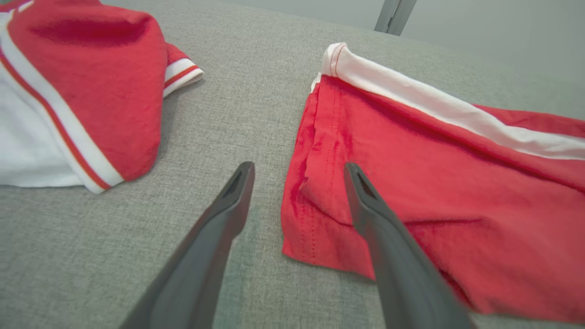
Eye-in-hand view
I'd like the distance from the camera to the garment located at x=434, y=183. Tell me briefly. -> It's roughly 146 mm from the lens.
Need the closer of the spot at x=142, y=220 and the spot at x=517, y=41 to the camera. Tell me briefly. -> It looks like the spot at x=142, y=220 is nearer.
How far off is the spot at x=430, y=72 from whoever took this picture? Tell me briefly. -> Roughly 246 mm.
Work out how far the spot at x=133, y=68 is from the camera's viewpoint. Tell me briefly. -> Roughly 128 mm from the viewpoint.
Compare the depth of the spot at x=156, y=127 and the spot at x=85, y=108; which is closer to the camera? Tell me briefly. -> The spot at x=85, y=108, it seems.
